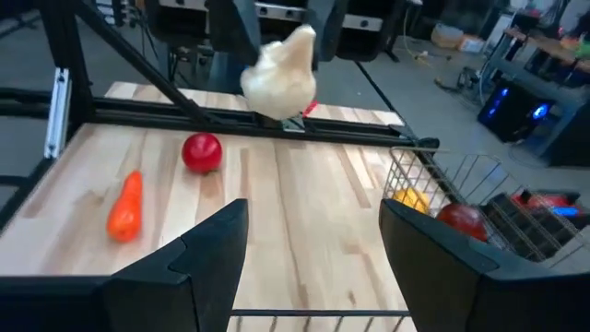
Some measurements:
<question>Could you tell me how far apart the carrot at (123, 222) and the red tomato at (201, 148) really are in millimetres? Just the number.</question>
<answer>171</answer>
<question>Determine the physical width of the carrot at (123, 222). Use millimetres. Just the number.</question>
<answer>37</answer>
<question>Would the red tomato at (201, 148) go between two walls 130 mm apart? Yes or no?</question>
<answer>Yes.</answer>
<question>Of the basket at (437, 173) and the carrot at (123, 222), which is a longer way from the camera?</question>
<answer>basket</answer>
